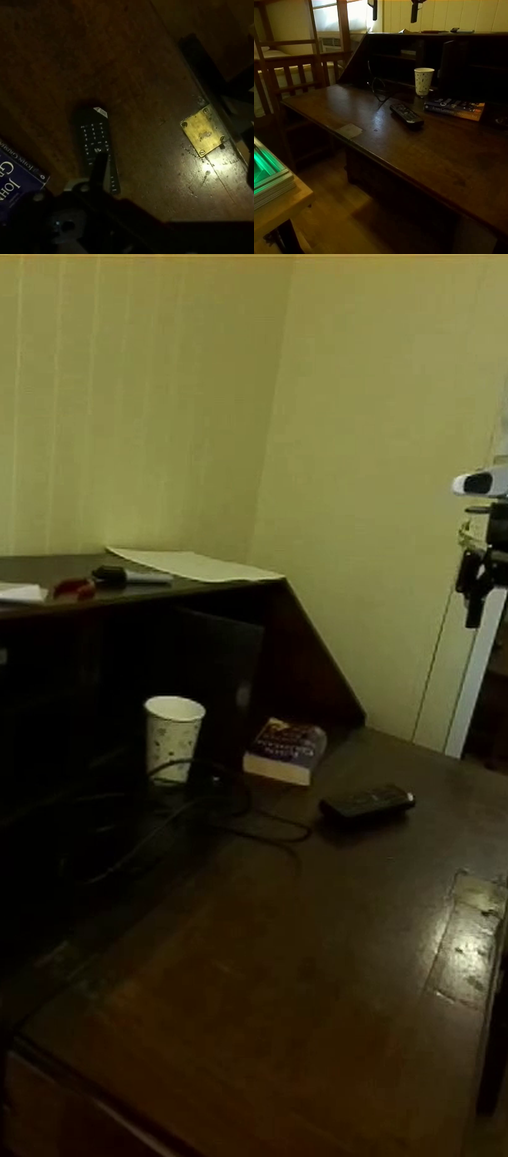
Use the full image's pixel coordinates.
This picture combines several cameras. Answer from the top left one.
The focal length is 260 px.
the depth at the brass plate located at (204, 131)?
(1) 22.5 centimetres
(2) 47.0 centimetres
2
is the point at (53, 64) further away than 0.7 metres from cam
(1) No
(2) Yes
1
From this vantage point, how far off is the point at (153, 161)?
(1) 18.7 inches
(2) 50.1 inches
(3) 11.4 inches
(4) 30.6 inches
1
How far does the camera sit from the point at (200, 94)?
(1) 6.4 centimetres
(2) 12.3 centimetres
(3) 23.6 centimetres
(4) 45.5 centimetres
4
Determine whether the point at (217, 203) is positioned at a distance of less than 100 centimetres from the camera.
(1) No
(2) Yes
2
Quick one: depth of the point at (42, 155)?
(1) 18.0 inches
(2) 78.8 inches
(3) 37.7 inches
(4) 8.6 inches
1
